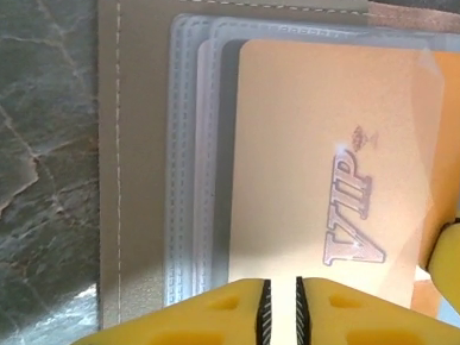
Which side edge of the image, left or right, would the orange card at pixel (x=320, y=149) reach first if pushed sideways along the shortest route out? Right
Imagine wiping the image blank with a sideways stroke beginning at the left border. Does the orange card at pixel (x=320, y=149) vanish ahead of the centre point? No
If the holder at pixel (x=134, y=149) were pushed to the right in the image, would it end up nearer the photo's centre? Yes
